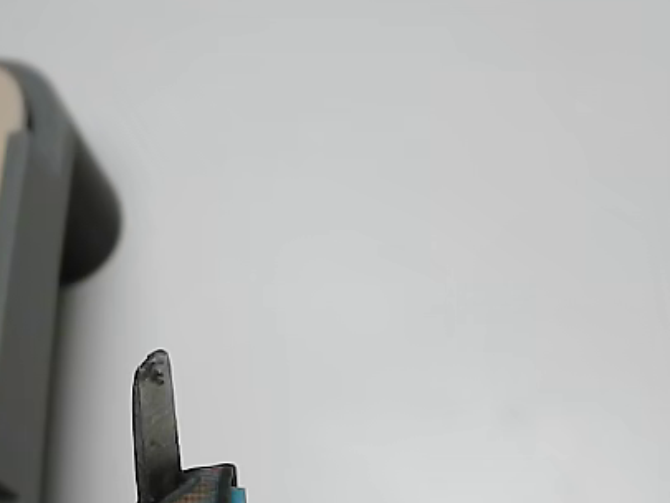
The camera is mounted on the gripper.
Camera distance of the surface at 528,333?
0.299 meters
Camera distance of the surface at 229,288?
0.317 meters
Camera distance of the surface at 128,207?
0.335 meters
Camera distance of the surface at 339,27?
0.352 meters
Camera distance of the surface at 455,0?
0.350 meters
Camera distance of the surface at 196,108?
0.346 meters
